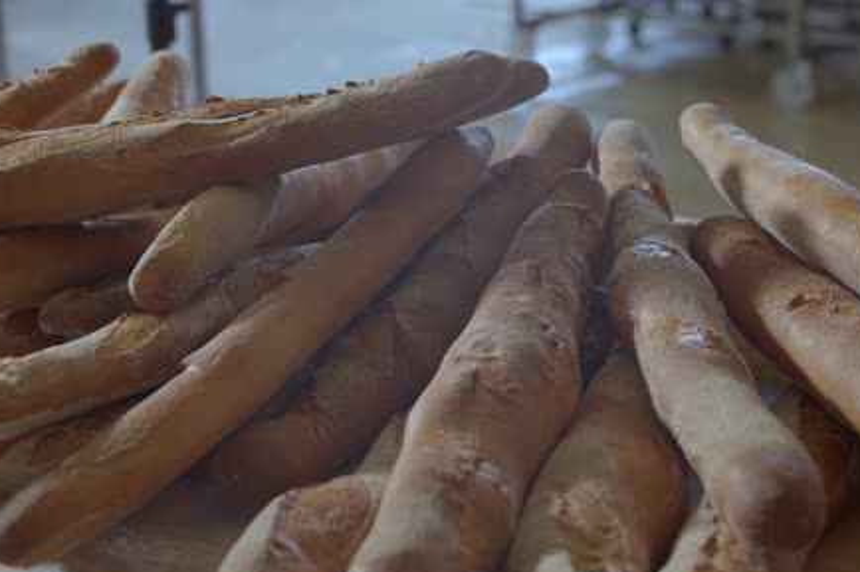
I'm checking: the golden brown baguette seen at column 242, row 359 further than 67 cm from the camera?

Yes.

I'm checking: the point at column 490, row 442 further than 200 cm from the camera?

No.

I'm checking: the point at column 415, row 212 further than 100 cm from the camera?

Yes.

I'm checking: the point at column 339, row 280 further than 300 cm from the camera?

No.

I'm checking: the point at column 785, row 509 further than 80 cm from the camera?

Yes.

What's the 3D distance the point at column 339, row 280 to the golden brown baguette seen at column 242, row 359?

Approx. 0.144 m.

